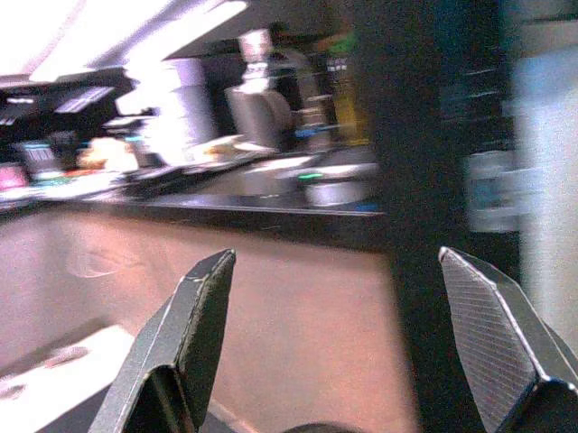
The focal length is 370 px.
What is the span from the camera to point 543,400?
0.213ft

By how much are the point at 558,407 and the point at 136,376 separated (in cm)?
7.6

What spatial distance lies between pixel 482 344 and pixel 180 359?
66mm

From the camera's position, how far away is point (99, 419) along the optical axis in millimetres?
62

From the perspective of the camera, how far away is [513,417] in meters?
0.071

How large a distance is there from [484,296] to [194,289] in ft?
0.218

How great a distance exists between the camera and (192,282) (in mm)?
87

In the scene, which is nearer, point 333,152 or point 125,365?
point 125,365

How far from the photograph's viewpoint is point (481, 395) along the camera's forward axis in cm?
8.4

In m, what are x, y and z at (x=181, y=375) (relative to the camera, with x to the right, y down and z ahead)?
(-0.021, 0.031, 0.069)

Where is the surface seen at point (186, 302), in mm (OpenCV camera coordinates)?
(-23, 19, 80)

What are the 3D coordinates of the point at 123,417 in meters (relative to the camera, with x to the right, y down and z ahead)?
(-0.030, 0.036, 0.065)

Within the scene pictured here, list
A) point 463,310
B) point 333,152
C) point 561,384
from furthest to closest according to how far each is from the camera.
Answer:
point 333,152 > point 463,310 > point 561,384

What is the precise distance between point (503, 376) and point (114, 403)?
73 mm

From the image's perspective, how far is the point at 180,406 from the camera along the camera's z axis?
7.0 cm

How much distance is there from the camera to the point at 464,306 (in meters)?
0.094

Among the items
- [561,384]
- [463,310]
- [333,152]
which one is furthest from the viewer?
[333,152]

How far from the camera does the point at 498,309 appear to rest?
0.078 m

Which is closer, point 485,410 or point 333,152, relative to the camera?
point 485,410

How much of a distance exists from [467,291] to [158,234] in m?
0.929

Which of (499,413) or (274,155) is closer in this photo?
(499,413)

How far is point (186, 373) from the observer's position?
71 mm
